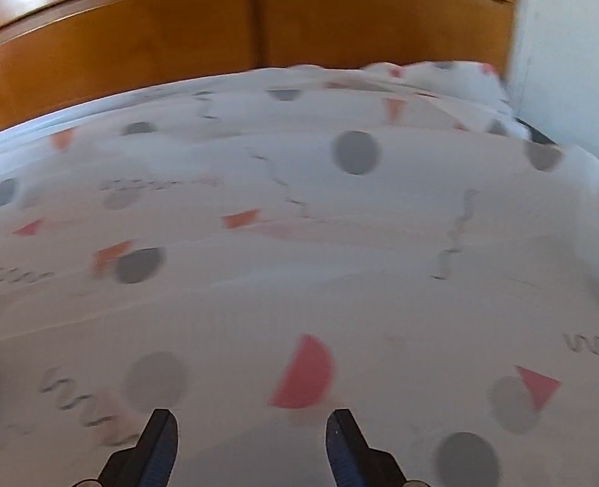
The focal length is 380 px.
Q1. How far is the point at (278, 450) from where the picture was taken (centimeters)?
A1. Roughly 12.5 cm

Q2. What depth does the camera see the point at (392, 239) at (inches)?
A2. Roughly 8.7 in

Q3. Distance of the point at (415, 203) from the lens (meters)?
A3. Roughly 0.242 m

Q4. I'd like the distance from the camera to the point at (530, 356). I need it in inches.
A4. Roughly 6.3 in

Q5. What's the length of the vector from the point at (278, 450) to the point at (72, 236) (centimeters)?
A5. Roughly 20.0 cm

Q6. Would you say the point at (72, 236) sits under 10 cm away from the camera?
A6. No

